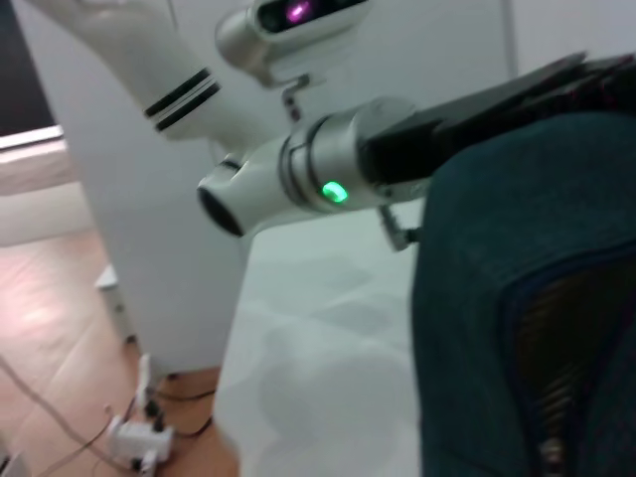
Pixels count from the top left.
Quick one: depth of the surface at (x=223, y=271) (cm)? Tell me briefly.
The surface at (x=223, y=271) is at a depth of 159.0 cm.
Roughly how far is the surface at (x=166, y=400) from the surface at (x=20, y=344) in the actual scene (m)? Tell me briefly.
Measured point to point, the surface at (x=166, y=400) and the surface at (x=20, y=344) are 0.942 m apart.
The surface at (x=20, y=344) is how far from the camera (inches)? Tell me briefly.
Seen from the camera, the surface at (x=20, y=344) lies at a depth of 94.4 in.
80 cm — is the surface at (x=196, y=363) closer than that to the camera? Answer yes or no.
no
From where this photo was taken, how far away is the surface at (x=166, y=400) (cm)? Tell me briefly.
The surface at (x=166, y=400) has a depth from the camera of 180.6 cm.
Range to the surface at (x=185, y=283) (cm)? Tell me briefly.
The distance from the camera to the surface at (x=185, y=283) is 162.6 cm.
